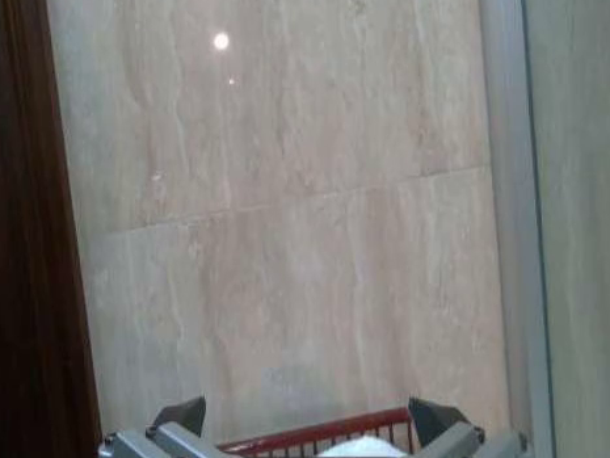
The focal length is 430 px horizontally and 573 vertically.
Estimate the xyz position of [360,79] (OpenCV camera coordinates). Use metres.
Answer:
(0.064, -0.130, 0.509)

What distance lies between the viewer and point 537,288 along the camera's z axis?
48.0cm

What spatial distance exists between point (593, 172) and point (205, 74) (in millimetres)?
470

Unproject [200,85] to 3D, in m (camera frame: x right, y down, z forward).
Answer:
(-0.121, -0.123, 0.496)

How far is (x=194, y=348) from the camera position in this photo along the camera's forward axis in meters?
0.490

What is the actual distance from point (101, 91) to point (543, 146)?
20.21 inches

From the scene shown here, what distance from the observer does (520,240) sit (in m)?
0.479

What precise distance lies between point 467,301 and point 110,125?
17.53 inches

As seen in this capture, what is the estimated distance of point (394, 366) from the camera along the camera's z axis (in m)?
0.505

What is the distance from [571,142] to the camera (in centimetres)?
52.4

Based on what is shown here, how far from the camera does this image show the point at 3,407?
56.7 centimetres

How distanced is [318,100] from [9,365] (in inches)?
19.71

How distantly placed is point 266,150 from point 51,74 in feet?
0.808

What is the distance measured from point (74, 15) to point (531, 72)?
1.715ft

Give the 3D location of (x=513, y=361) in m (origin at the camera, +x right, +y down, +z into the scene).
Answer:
(0.240, 0.115, 0.493)

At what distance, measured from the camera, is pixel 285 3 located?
50.4cm

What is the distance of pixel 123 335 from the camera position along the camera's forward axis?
48.5cm

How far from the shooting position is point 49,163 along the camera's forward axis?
46.2 centimetres
